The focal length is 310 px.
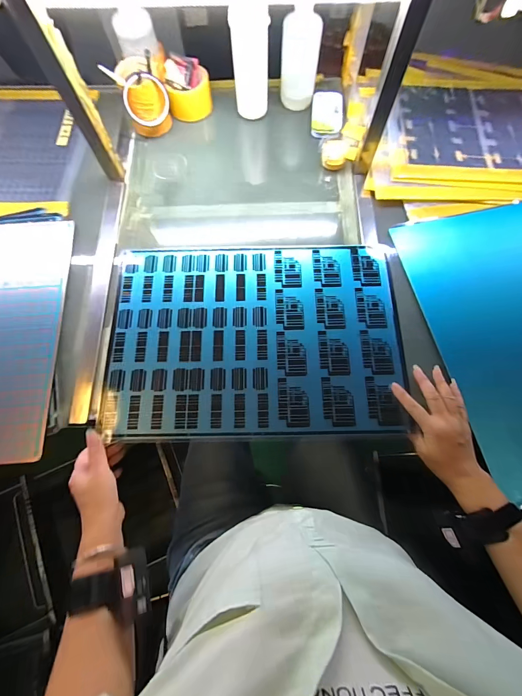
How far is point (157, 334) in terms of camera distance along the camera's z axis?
1.767ft

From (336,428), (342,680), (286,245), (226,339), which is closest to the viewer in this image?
(342,680)

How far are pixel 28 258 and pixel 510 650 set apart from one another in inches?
32.28

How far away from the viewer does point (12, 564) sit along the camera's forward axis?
3.213 feet

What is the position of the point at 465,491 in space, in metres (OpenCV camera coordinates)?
(0.287, 0.200, 0.429)

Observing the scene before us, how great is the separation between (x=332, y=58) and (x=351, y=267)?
2.089 ft

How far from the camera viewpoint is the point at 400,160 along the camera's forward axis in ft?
2.033

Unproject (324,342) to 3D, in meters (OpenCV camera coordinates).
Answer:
(0.110, -0.009, 0.531)

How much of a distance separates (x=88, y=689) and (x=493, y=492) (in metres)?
0.526

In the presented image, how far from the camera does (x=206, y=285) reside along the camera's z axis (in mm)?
564

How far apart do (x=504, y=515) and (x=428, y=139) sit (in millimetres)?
694

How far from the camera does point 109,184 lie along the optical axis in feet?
2.068

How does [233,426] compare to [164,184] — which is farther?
[164,184]

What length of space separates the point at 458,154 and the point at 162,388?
743mm

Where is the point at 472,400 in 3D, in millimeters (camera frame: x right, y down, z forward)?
(721, 180, 1046)

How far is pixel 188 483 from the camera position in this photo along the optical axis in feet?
1.914

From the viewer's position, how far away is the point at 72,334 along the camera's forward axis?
535mm

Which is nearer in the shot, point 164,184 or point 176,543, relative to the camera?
point 176,543

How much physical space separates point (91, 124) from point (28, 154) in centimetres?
27.2

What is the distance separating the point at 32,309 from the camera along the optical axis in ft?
1.798

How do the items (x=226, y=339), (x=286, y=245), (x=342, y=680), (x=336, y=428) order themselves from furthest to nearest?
1. (x=286, y=245)
2. (x=226, y=339)
3. (x=336, y=428)
4. (x=342, y=680)

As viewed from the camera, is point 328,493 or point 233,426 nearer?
point 233,426

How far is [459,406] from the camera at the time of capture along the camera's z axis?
47.7cm
